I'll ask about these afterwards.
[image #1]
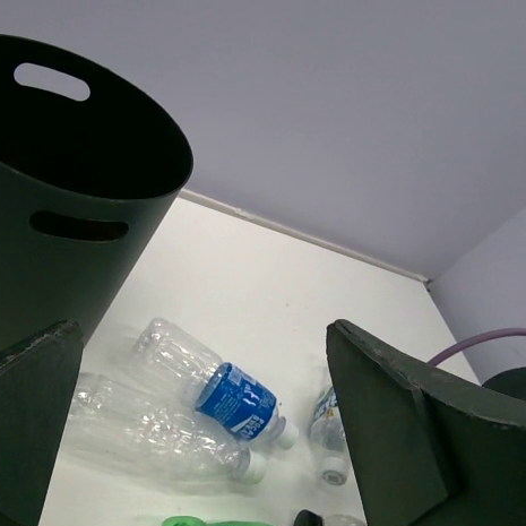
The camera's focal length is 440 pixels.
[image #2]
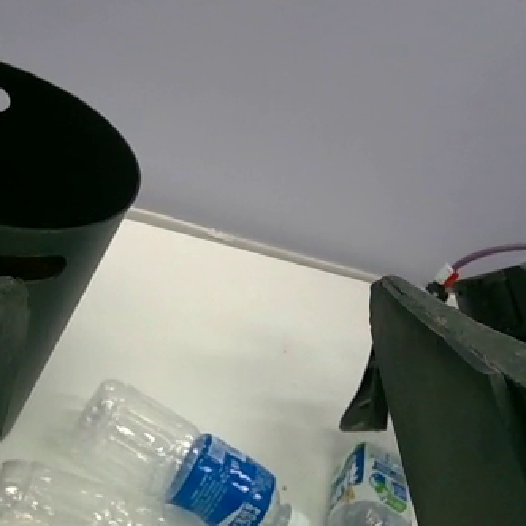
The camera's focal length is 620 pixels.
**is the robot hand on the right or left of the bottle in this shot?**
right

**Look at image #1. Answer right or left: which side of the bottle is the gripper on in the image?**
right

